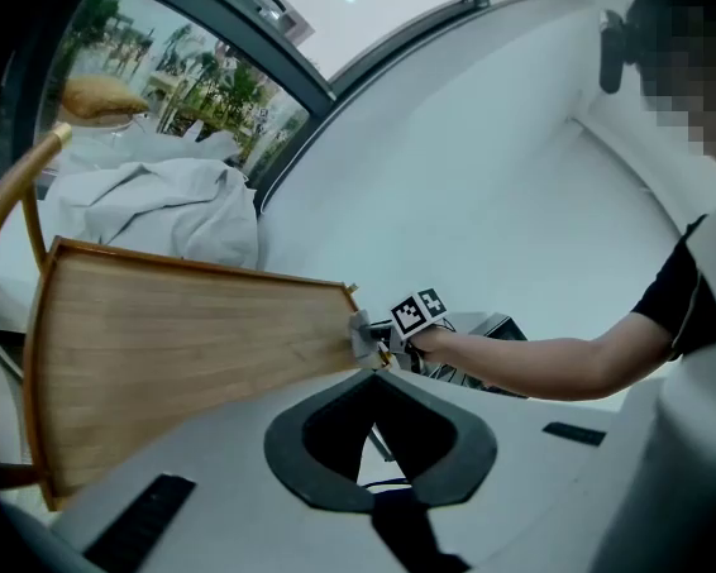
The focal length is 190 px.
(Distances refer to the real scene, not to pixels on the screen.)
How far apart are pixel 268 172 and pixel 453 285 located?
1238 mm

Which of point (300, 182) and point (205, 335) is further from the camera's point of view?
point (300, 182)

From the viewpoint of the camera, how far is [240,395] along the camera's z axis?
22.4 centimetres

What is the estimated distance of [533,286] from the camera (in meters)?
0.948

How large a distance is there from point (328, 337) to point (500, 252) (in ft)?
4.029

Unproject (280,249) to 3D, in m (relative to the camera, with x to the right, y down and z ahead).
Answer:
(-0.251, -0.117, 0.588)

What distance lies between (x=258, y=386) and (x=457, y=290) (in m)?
1.270

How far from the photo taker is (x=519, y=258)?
99.5 centimetres

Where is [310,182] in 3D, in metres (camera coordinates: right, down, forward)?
(-0.149, -0.318, 0.536)

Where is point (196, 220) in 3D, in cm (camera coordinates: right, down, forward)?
(-41.4, -16.3, 39.4)

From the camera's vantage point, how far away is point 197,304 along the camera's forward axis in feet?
0.813

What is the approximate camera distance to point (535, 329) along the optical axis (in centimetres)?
93.9

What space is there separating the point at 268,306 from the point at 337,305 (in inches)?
8.33

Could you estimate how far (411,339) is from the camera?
335mm

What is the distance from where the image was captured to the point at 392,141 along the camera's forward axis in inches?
16.98

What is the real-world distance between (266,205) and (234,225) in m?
0.255

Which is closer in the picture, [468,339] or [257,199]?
[468,339]

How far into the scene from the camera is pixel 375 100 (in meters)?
0.427

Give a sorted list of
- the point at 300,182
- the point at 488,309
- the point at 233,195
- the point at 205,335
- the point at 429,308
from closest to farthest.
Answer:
the point at 205,335 → the point at 429,308 → the point at 233,195 → the point at 300,182 → the point at 488,309

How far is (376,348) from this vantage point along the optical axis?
0.440m

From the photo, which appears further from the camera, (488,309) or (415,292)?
(488,309)

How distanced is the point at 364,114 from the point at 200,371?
2.293ft

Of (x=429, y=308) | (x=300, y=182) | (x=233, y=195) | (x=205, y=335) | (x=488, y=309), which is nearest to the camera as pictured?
(x=205, y=335)
